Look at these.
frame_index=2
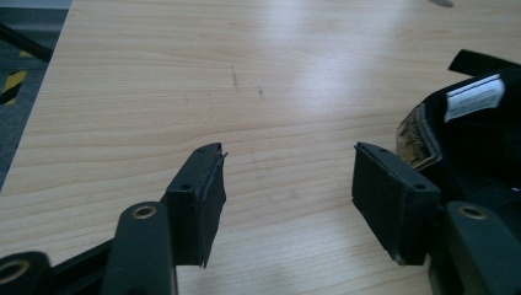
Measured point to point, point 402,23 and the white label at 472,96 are 29.5 cm apart.
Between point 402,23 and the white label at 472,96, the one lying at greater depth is point 402,23.
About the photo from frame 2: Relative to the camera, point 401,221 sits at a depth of 7.3 cm.
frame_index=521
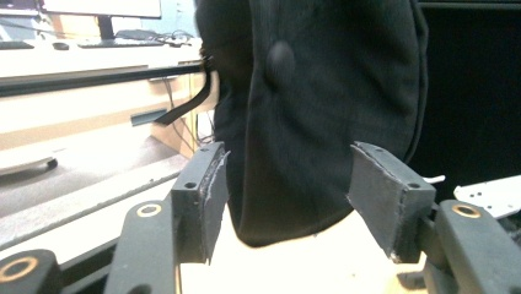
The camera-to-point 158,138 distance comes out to 205.0 cm.
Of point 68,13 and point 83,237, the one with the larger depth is point 68,13.
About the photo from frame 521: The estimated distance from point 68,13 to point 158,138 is 94.4 cm.
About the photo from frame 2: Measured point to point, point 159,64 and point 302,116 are 13.5 cm apart.
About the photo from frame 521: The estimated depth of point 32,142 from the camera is 117.4 cm.
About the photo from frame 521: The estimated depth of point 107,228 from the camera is 45.3 cm.
